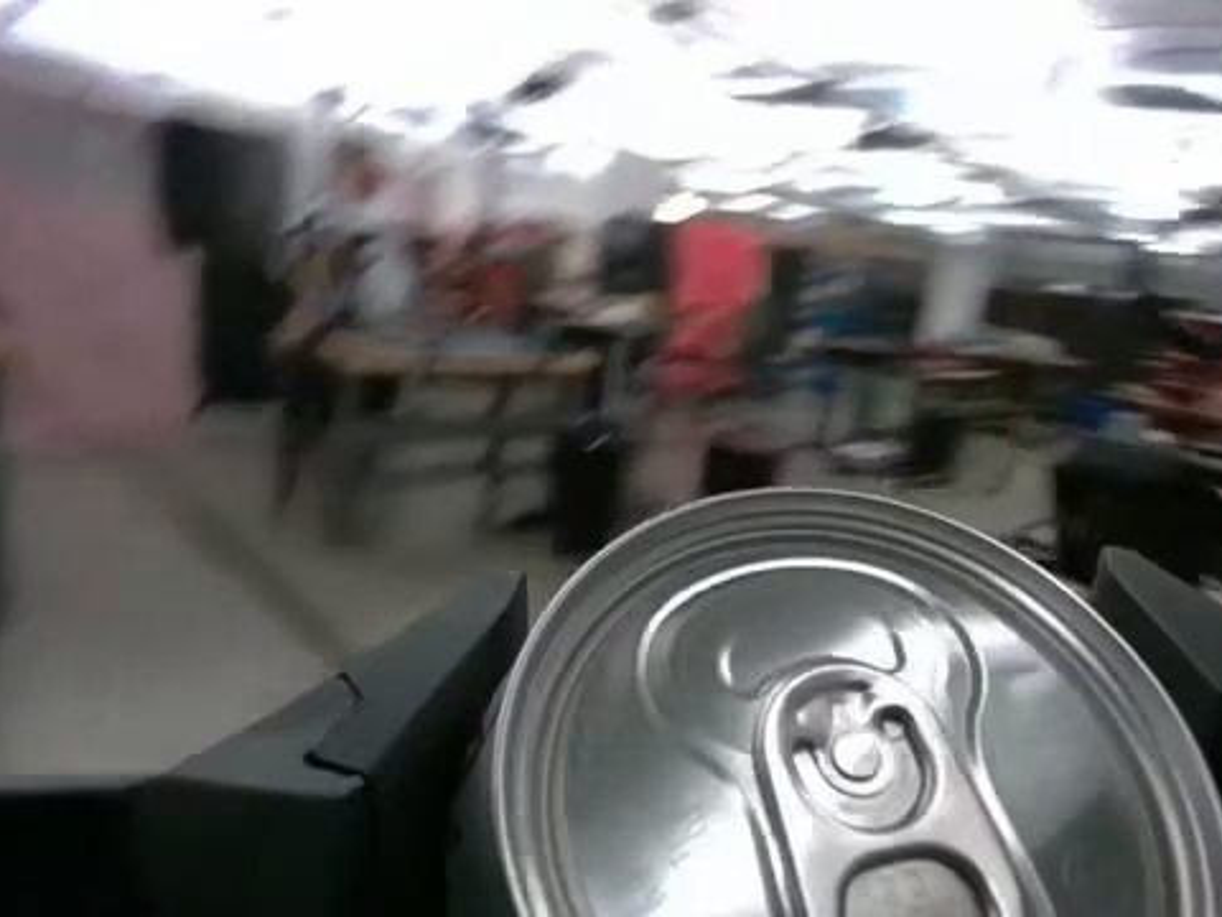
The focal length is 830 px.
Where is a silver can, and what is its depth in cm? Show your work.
Position in the image: (833, 724)
Opposite edges: (502, 703), (1169, 703)
Span in pixels = 1169 − 502 = 667 px
Physical span ≈ 6.6 cm
Depth = focal length × physical span / span in pixels = 830 × 6.6 / 667 = 8.2 cm
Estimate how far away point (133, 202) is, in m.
3.610
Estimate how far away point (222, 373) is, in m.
4.188
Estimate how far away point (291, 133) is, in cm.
394.9
